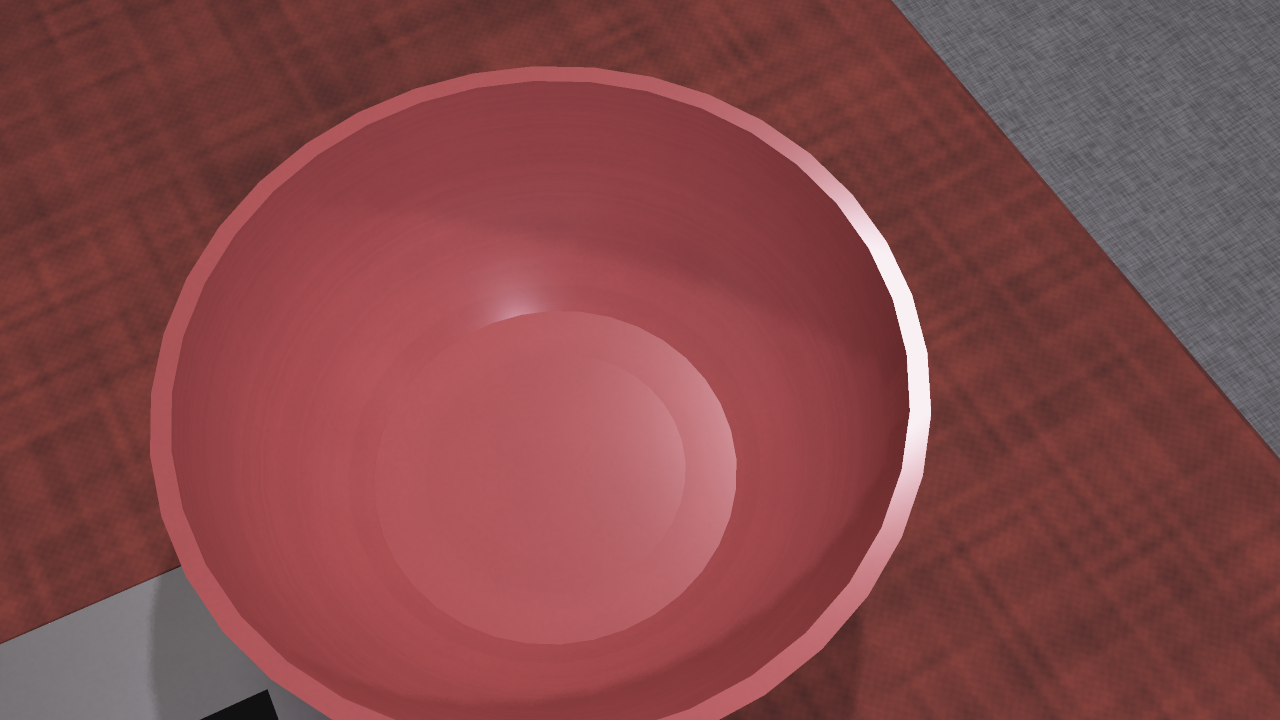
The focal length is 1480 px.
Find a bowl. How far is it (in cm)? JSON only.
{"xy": [540, 406], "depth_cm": 24.9}
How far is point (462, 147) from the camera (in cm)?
24.6
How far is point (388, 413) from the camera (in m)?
0.249
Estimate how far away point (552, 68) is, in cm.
24.0
